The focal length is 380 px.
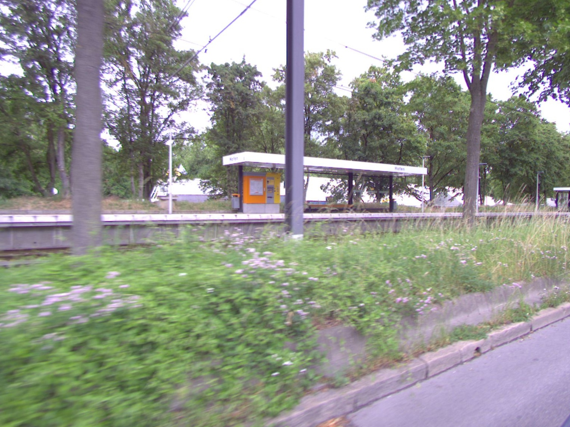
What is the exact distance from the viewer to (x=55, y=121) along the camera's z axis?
49.9ft

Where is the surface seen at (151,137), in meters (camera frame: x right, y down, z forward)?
(-8.09, -4.44, 23.09)

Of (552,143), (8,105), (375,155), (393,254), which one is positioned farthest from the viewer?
(552,143)

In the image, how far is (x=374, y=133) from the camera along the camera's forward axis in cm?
3006

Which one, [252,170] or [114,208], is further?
[252,170]

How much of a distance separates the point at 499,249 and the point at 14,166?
26154 millimetres

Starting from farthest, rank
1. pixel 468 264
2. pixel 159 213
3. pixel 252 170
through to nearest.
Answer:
pixel 252 170 > pixel 159 213 > pixel 468 264

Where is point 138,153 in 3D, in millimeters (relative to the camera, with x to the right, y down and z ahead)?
(-7764, -3043, 20161)

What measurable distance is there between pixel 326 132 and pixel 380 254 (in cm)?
2583

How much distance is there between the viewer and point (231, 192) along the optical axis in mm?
22375

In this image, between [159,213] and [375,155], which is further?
[375,155]

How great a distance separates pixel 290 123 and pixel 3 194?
50.9 meters

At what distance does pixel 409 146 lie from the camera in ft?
94.9

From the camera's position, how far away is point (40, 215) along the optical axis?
12660 millimetres

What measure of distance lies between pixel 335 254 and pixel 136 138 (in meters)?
17.7

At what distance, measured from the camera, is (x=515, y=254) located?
19.3ft

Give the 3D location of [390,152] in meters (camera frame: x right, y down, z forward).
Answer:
(8.69, -4.82, 30.67)

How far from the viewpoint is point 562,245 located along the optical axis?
21.4ft

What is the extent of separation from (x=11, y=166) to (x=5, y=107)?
3.22 m

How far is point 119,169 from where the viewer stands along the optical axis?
2189 centimetres

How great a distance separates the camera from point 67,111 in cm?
1578

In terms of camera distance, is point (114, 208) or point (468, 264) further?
point (114, 208)

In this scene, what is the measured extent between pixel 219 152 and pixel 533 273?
22.3 meters
